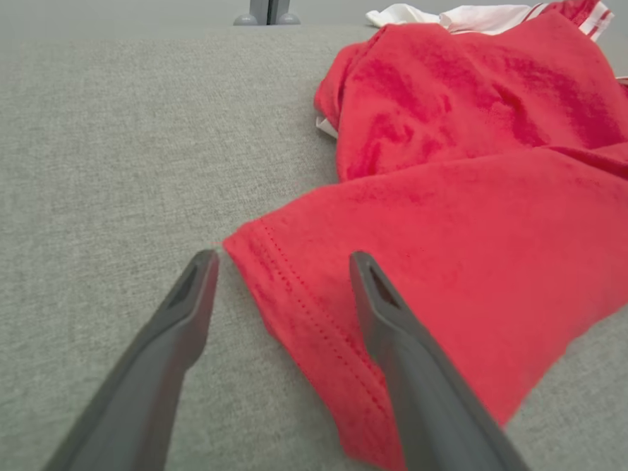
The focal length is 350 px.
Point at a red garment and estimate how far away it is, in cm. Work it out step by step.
Pixel: (518, 235)
Opposite edges: (331, 69), (577, 335)
Size in the image = √((577 - 331)² + (335 - 69)²) = 362 px
True size ≈ 15.8 cm
Depth = focal length × true size / size in the image = 350 × 15.8 / 362 = 15.3 cm
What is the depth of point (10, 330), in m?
0.114
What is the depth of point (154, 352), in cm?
7.0
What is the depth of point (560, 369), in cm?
13.4
